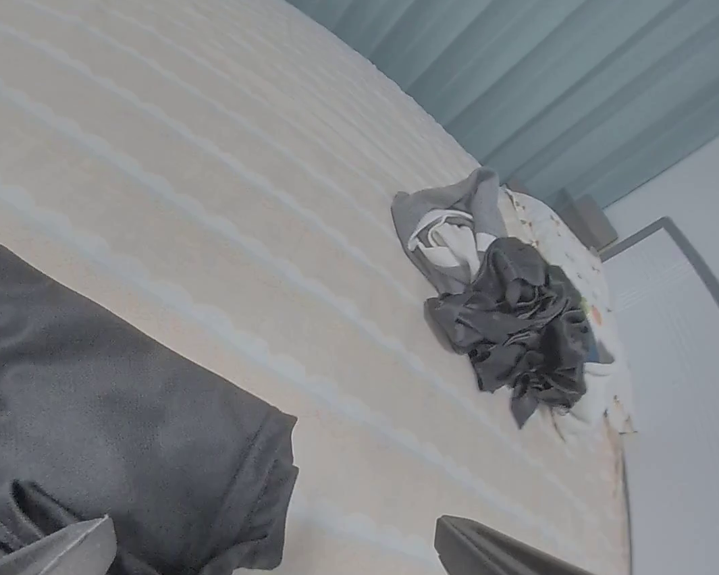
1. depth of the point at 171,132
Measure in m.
About 0.261 meters.
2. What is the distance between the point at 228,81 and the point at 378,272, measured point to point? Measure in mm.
About 286 millimeters.
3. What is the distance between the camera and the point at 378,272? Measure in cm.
About 35.1 centimeters.
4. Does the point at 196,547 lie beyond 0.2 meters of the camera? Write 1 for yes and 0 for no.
0
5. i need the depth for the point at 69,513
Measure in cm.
About 8.3 centimeters.
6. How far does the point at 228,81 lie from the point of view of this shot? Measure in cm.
About 37.6 centimeters.
